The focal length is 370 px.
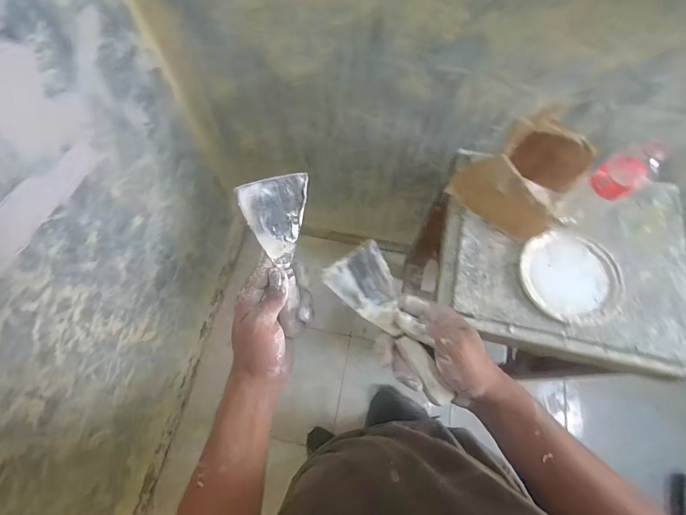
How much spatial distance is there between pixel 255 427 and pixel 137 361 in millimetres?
824

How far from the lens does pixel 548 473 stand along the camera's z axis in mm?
357

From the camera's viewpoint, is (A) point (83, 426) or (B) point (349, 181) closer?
(A) point (83, 426)

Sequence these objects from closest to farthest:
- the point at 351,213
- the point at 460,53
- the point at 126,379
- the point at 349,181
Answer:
the point at 460,53, the point at 126,379, the point at 349,181, the point at 351,213

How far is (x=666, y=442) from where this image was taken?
157.3 centimetres

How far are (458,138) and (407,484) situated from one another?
2.613 ft

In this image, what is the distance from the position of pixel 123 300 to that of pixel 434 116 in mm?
859

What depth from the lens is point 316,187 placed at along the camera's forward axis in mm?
1241

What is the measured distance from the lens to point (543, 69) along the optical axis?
0.67 metres

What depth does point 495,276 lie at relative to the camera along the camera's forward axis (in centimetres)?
72.3

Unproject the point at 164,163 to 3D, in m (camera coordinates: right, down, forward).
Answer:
(-0.466, -0.245, 0.948)

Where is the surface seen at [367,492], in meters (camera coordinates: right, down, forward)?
(0.020, 0.195, 0.325)

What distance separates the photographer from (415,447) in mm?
409

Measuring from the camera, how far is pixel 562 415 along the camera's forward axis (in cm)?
141.7

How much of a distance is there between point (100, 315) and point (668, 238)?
1.18 m

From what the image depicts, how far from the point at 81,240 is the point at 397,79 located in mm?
715

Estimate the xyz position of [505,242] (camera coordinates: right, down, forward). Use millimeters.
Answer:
(310, -31, 732)

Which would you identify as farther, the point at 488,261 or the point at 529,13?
the point at 488,261

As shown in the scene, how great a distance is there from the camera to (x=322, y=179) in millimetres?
1198

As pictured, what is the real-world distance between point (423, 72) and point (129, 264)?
79.6 centimetres

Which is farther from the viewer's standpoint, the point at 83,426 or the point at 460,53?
the point at 83,426

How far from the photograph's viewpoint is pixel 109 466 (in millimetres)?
1004

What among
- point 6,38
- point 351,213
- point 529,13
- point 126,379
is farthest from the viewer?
point 351,213
